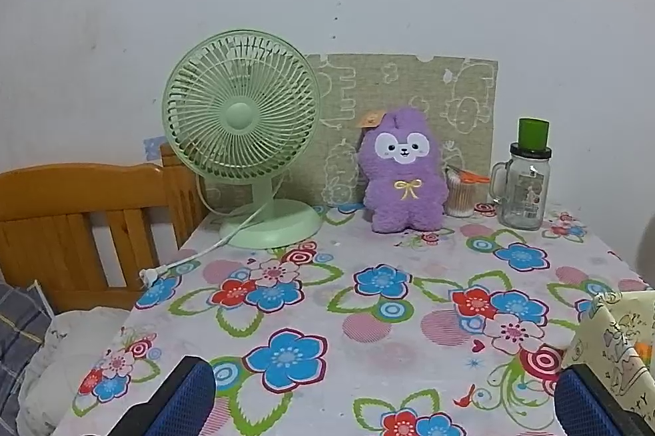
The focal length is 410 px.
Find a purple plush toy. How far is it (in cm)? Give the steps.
Location: (405, 194)
Edges: (367, 176), (440, 166)
Span in the image = √((440 − 367)² + (176 − 166)²) = 74 px
True span ≈ 12.4 cm
Depth = focal length × true span ÷ span in the image = 410 × 12.4 ÷ 74 = 68.7 cm
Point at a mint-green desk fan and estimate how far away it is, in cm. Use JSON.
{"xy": [242, 95], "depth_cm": 48.0}
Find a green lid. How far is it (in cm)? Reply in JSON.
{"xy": [531, 128], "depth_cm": 62.5}
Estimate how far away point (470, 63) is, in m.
0.70
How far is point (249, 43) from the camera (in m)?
0.46
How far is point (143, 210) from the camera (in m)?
0.74
